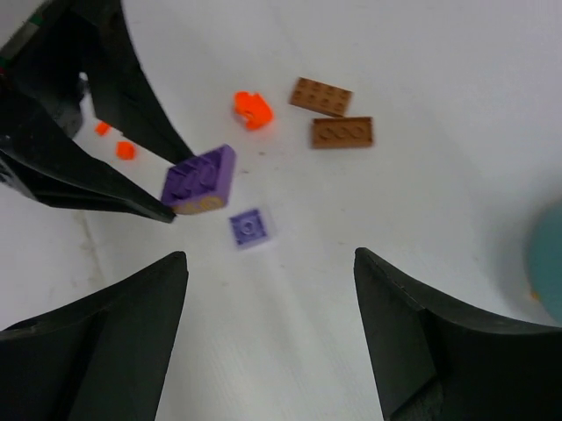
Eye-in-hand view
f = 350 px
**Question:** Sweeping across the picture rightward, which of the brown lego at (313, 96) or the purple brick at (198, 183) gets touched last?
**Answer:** the brown lego

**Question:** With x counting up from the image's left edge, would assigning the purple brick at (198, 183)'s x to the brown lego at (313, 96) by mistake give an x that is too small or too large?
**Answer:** too small

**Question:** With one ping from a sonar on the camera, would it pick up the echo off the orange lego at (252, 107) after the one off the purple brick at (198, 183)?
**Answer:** yes

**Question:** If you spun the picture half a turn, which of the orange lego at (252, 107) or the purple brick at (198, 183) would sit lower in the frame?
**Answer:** the orange lego

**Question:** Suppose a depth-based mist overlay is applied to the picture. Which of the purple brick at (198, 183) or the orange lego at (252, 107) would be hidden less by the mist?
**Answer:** the purple brick

